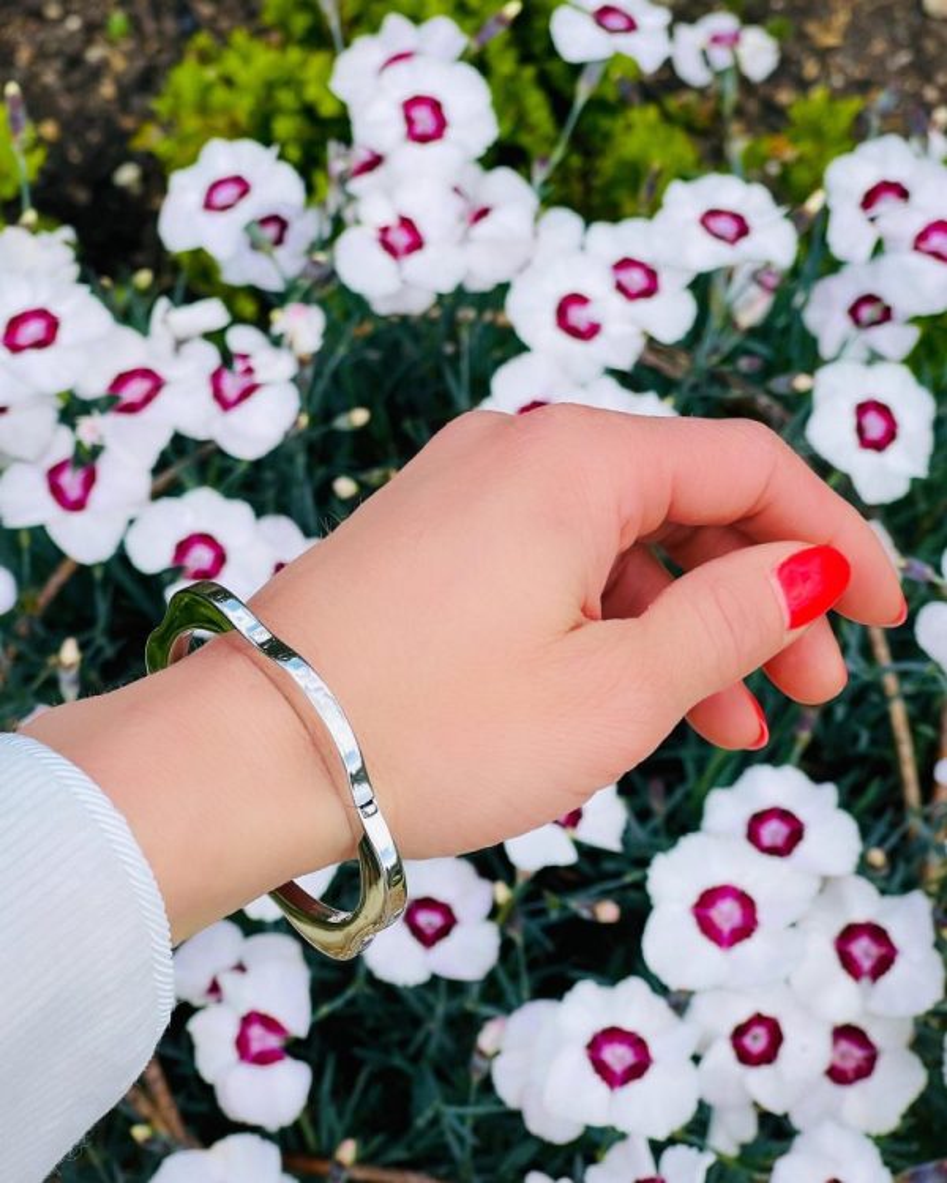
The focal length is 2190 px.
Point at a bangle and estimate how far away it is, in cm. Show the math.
Location: (338, 727)
Edge pixels: (202, 579), (379, 929)
Apparent span = √((379 - 202)² + (929 - 579)²) = 392 px
Real span ≈ 6.6 cm
Distance from the camera = focal length × real span / apparent span = 2190 × 6.6 / 392 = 36.9 cm
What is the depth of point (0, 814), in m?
0.34
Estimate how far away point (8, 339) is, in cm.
48.2
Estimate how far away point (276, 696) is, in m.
0.36
